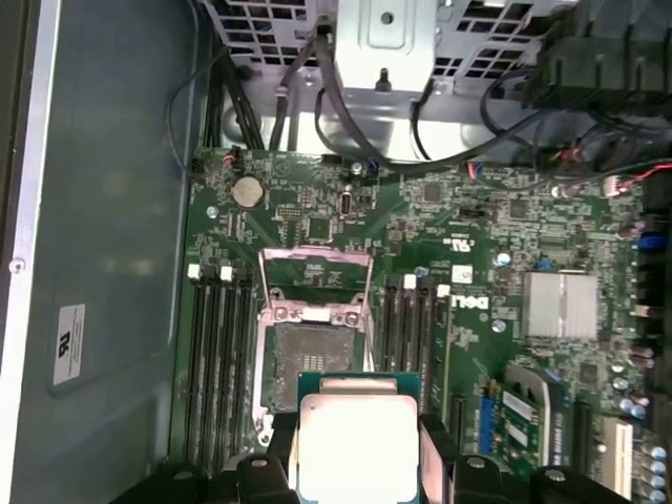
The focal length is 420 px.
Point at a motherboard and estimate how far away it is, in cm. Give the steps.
Pixel: (418, 273)
Edges: (181, 308), (638, 338)
Size in pixels = √((638 - 181)² + (338 - 308)²) = 458 px
True size ≈ 30.3 cm
Distance from the camera = focal length × true size / size in pixels = 420 × 30.3 / 458 = 27.8 cm
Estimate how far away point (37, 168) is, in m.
0.128
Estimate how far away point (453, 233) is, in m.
0.278
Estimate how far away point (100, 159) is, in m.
0.167
